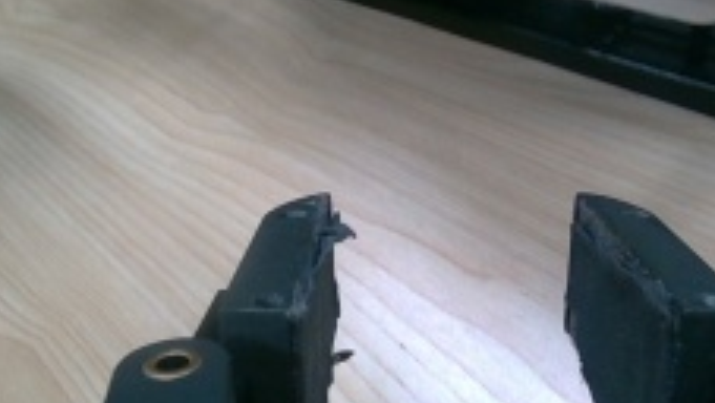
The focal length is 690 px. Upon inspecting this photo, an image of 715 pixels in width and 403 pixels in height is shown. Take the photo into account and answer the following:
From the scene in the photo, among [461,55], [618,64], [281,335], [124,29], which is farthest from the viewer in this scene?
[124,29]

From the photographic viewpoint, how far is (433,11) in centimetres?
29.7

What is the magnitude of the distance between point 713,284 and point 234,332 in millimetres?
52

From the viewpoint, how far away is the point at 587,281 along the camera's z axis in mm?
95

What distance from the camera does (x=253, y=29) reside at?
0.35 meters

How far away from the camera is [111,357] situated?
0.809ft

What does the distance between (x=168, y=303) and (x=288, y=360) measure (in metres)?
0.19

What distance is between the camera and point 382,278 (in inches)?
9.02

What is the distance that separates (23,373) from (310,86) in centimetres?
16.0

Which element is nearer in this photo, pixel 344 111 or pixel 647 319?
pixel 647 319

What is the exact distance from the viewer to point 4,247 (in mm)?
305

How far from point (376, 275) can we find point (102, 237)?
0.411 feet

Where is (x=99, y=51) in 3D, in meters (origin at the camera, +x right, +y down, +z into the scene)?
(-0.141, -0.082, 0.385)

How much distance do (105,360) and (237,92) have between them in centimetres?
13.4

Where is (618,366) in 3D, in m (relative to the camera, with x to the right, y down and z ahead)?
(0.033, 0.021, 0.084)

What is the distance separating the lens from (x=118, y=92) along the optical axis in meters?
0.35

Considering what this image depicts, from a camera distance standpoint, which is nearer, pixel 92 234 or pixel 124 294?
pixel 124 294

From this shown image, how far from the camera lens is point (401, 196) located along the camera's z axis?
24.9 centimetres

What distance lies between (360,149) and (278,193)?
36 millimetres

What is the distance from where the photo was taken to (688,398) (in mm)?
71

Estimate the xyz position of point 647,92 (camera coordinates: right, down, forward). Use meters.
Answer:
(0.103, -0.039, 0.239)

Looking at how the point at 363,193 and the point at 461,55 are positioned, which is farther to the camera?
the point at 461,55

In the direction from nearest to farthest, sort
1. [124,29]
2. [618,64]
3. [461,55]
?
[618,64] < [461,55] < [124,29]
